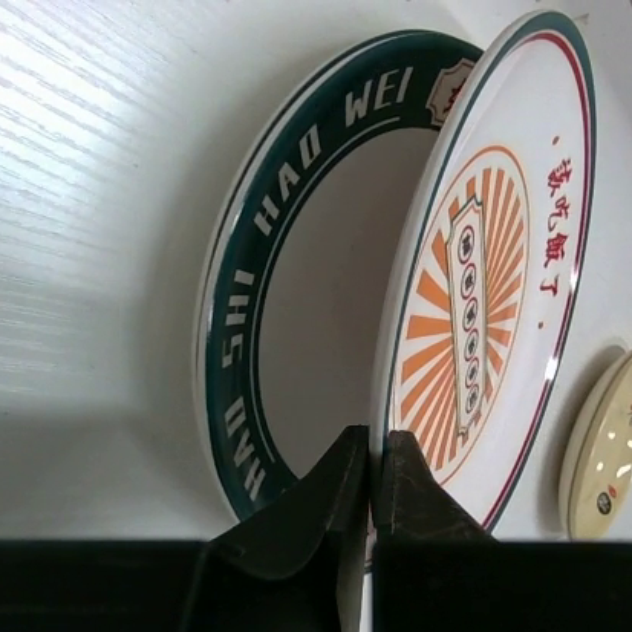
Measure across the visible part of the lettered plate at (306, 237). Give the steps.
True span: about 12.6 cm
Edges: (233, 510), (379, 38)
Span in pixels = sqrt((379 - 233)^2 + (510 - 38)^2) = 494 px
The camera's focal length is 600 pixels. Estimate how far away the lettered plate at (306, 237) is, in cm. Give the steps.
Distance from the camera = focal length * true span / span in pixels = 600 * 12.6 / 494 = 15.3 cm
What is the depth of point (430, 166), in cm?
13.3
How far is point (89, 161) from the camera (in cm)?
13.0
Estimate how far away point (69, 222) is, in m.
0.131
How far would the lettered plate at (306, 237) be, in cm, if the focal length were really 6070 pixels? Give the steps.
Distance from the camera = focal length * true span / span in pixels = 6070 * 12.6 / 494 = 154.8 cm
